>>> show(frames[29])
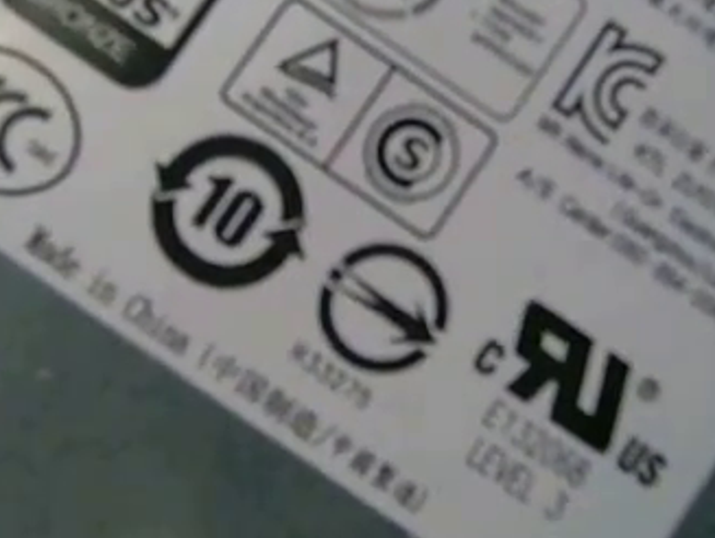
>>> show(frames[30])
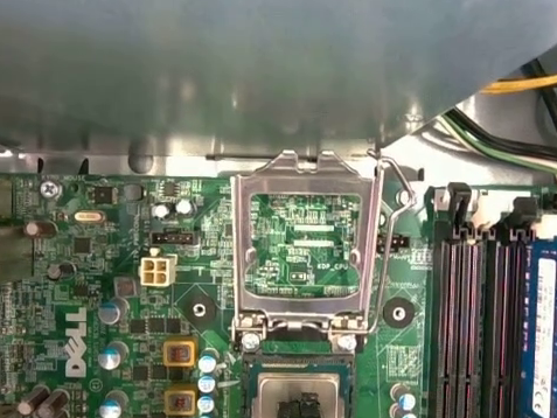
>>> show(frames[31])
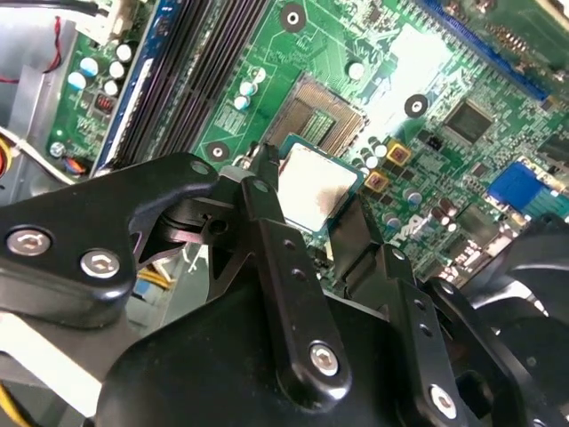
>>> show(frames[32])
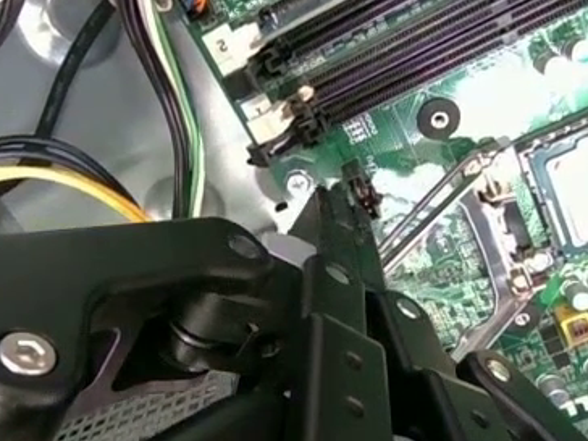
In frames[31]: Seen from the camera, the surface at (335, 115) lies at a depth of 18.0 cm.
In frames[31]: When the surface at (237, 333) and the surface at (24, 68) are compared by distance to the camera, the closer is the surface at (237, 333).
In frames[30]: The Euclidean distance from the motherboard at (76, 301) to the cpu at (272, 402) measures 8.2 cm.
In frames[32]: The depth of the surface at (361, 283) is 12.5 cm.
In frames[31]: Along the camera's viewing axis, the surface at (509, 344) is 13.9 cm out.
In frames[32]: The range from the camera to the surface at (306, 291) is 11.2 cm.
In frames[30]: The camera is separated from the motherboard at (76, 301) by 17.0 cm.
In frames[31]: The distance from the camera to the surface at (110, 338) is 6.2 cm.
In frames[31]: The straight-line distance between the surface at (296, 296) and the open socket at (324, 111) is 12.7 cm.
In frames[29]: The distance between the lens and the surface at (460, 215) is 4.0 cm.
